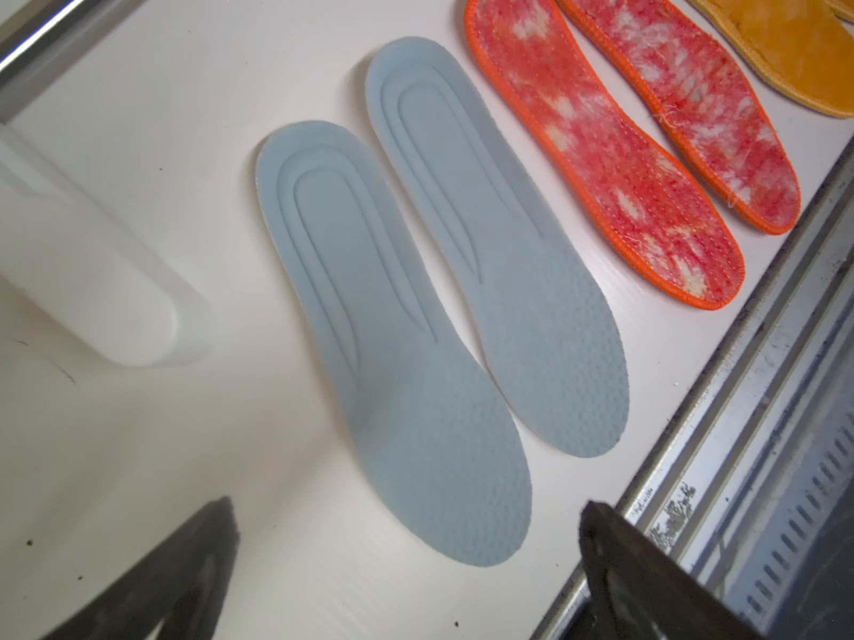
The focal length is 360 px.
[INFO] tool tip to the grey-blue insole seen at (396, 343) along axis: 4.2 in
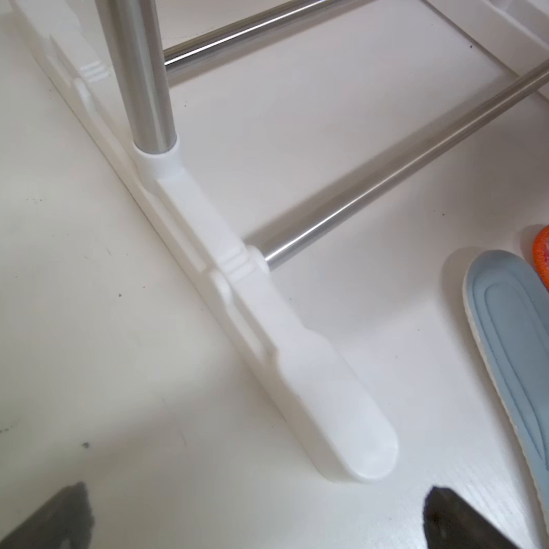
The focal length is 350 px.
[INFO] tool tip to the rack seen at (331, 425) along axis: 2.1 in
